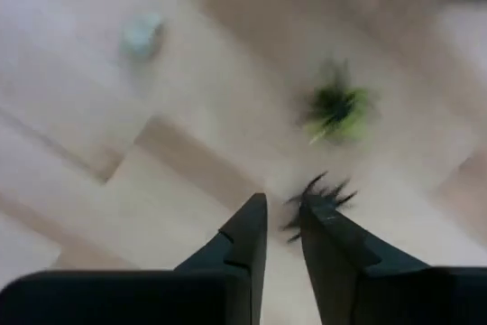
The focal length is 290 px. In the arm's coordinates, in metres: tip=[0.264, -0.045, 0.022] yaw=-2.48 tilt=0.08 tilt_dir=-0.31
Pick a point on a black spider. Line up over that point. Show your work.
Black spider: pixel (340, 199)
Going straight down, the gripper lands at: (287, 180)
Gap right in the image ≈ 0.026 m
Gap up in the image ≈ -0.010 m
Image right, in the arm's axes = (cos(yaw), sin(yaw)) = (cos(-2.48), sin(-2.48)) = (-0.789, -0.614)
Image up, in the arm's axes = (-sin(yaw), cos(yaw)) = (0.614, -0.789)
Move = gap right × image right + gap up × image up = 0.026 × (-0.789, -0.614) + (-0.010) × (0.614, -0.789) = (-0.027, -0.008) m
Target = tip + move = (0.264, -0.045) + (-0.027, -0.008) = (0.237, -0.053) m
Length of the move = √((-0.027)² + (-0.008)²) = 0.028 m
Lined up to begin with (within 0.02 m)? 0.028 ≥ 0.02, so no
